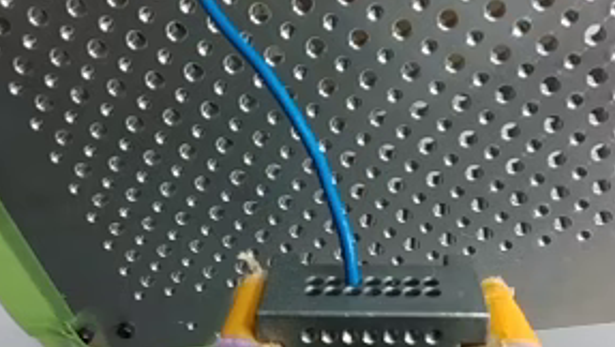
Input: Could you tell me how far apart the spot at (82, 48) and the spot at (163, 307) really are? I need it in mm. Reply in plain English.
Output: distance from the spot at (82, 48) to the spot at (163, 307) is roughly 167 millimeters
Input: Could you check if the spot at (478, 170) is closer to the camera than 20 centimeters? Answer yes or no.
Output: no
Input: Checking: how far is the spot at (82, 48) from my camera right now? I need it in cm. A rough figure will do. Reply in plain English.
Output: The depth of the spot at (82, 48) is 31 centimeters.
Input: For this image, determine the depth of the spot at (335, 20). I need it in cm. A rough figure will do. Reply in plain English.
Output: In camera coordinates, the spot at (335, 20) has a depth of 29 centimeters.
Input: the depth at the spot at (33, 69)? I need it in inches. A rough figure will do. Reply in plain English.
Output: Measured from the camera, the spot at (33, 69) is 13 inches away.
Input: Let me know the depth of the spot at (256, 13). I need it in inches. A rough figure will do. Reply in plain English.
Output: Relative to the camera, the spot at (256, 13) sits at a depth of 12 inches.
